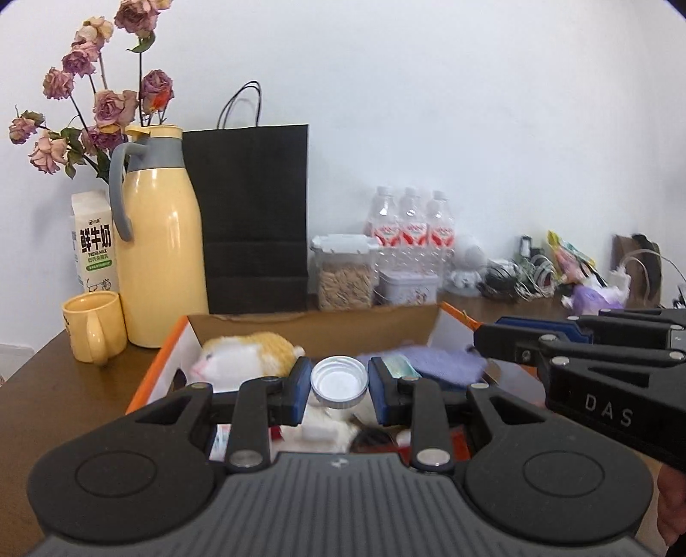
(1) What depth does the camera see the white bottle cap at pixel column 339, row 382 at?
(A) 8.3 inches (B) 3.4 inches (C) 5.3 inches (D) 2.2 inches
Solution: (C) 5.3 inches
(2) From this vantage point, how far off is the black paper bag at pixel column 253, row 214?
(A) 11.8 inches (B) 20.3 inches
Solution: (B) 20.3 inches
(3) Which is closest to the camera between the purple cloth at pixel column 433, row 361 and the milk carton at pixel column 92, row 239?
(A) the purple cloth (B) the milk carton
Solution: (A) the purple cloth
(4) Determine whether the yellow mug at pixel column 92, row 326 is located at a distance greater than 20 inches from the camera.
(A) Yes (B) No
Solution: (B) No
